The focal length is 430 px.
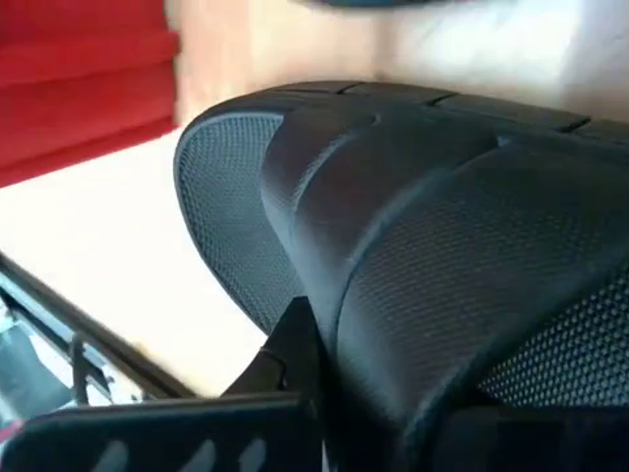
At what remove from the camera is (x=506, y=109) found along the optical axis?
3.86 inches

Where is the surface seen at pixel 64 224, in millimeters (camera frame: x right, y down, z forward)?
(-182, -8, 299)

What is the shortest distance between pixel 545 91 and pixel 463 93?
0.74 inches

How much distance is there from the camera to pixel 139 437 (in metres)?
0.03

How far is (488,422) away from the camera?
3.9 centimetres

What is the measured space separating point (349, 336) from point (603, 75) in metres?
0.08

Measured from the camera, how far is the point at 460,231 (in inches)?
2.85

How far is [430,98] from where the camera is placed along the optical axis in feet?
0.35

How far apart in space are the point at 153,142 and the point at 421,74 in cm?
13.3

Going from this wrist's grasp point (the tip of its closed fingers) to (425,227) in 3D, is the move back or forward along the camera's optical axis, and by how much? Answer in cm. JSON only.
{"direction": "back", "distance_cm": 3.4}

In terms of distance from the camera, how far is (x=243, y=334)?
0.21 metres

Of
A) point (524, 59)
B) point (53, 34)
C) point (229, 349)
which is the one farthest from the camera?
point (229, 349)

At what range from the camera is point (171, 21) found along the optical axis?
0.16 metres

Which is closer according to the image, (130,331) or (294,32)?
(294,32)

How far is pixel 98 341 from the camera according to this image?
1.082ft

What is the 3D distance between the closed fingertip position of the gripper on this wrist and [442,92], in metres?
0.06

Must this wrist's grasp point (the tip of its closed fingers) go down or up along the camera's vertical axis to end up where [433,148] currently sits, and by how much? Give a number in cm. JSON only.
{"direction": "up", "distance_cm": 3.8}

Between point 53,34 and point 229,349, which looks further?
point 229,349

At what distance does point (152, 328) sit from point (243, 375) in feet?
0.78

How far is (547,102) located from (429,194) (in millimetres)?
45

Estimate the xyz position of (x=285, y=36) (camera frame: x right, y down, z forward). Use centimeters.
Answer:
(-1.0, -6.3, 13.5)

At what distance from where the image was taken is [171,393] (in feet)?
0.92

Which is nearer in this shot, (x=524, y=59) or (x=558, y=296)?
(x=558, y=296)

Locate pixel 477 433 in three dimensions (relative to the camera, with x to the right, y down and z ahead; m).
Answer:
(0.015, 0.019, 0.041)

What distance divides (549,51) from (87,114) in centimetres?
14.0

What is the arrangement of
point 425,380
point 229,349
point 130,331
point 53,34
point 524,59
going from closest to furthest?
point 425,380
point 524,59
point 53,34
point 229,349
point 130,331

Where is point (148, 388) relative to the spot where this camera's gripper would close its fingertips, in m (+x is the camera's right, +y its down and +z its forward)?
(-0.116, 0.083, 0.170)
